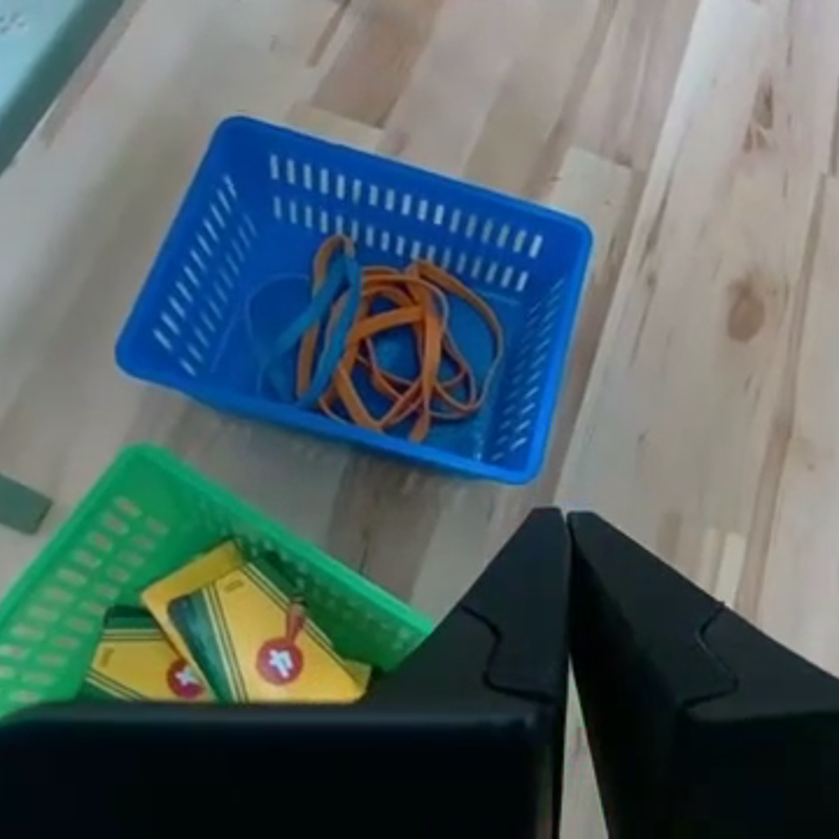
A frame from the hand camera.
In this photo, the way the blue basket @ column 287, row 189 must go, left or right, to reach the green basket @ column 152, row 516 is left.
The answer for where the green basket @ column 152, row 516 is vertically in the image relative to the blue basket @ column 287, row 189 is down.
